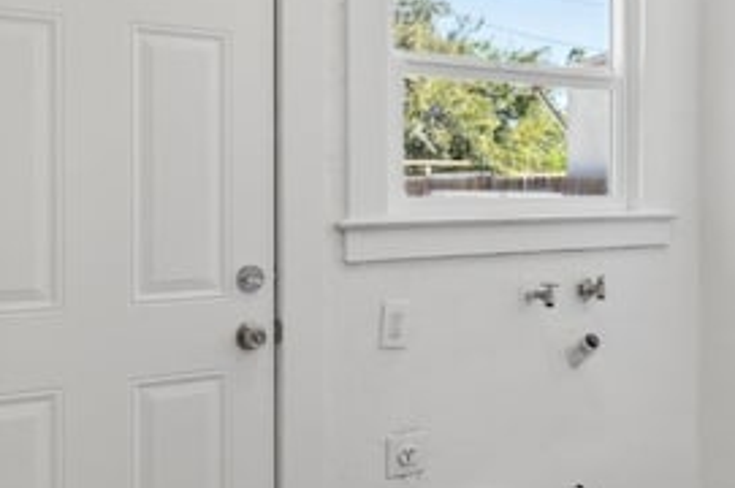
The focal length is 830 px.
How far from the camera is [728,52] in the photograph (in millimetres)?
2722

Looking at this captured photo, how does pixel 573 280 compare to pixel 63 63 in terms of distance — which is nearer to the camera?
pixel 63 63

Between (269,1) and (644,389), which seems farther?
(644,389)

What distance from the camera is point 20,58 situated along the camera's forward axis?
194 centimetres

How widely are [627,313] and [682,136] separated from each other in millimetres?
663

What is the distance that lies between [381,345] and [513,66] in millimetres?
974

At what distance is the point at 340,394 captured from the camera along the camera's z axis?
234 cm

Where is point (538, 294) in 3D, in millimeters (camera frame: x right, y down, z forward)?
(545, 154, 2580)

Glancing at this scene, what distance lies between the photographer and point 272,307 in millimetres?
2227

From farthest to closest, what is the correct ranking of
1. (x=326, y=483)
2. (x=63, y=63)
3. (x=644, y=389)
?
(x=644, y=389) > (x=326, y=483) > (x=63, y=63)

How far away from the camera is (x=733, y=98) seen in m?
2.71

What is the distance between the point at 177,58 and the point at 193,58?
0.04 metres

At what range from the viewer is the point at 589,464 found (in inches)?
108

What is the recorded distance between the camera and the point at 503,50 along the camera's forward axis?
2.58 m

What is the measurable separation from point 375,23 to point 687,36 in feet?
4.09

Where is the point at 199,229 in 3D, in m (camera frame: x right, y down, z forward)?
(-0.41, -0.04, 2.14)

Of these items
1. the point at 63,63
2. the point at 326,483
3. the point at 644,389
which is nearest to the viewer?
the point at 63,63

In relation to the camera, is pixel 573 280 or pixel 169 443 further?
pixel 573 280

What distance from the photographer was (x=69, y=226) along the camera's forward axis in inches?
79.2

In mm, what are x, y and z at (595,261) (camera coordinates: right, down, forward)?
(764, 56, 2697)

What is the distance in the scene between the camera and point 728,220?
2.77 metres

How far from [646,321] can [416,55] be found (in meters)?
1.23

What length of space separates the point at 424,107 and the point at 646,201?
892mm
